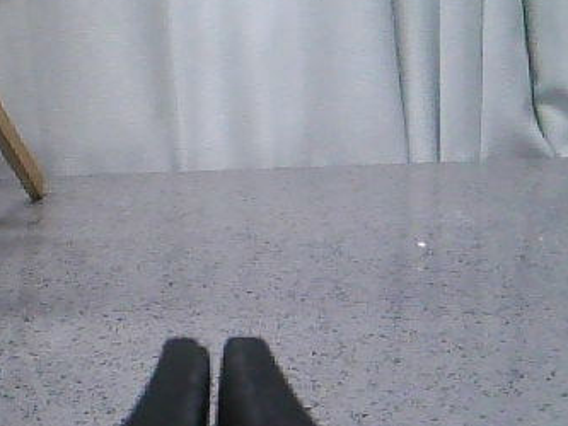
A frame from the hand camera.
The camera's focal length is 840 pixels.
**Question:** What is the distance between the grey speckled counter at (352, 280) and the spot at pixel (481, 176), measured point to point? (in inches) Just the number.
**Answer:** 9.1

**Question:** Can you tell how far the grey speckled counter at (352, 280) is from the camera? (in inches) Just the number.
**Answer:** 18.9

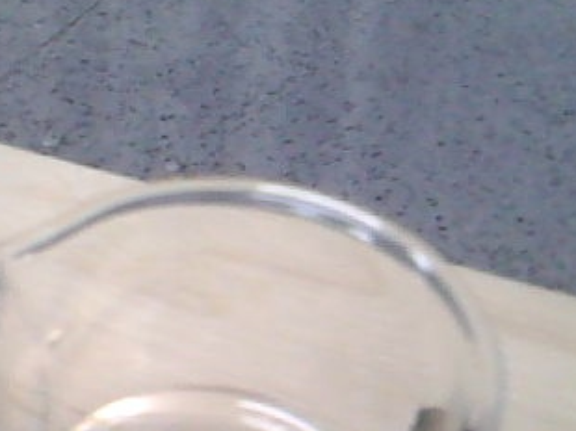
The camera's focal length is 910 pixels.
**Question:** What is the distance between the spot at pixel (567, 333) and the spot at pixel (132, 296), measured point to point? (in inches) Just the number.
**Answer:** 3.9

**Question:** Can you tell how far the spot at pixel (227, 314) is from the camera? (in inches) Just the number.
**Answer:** 4.6

